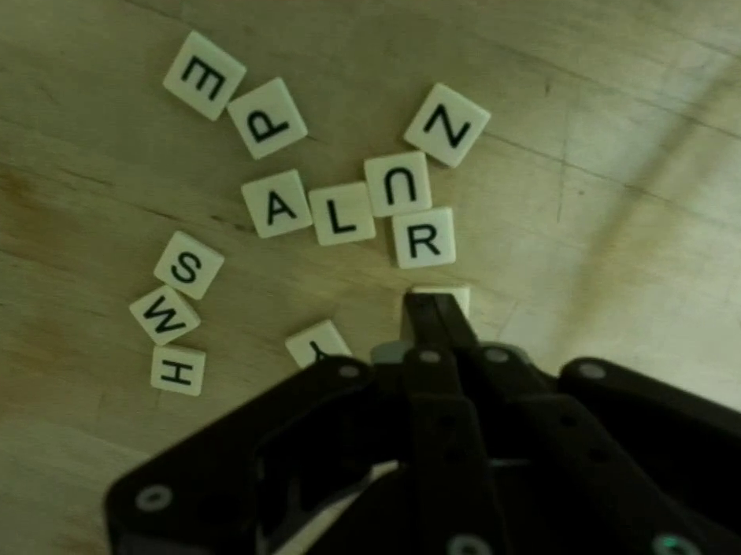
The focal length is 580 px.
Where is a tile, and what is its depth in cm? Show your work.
Location: (448, 124)
Edges: (430, 155), (464, 97)
Apparent size = √((464 − 430)² + (155 − 97)²) = 67 px
Actual size ≈ 1.9 cm
Distance from the camera = focal length × actual size / apparent size = 580 × 1.9 / 67 = 16.4 cm
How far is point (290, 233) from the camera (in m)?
0.191
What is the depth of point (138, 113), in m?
0.179
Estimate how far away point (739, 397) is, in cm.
20.2
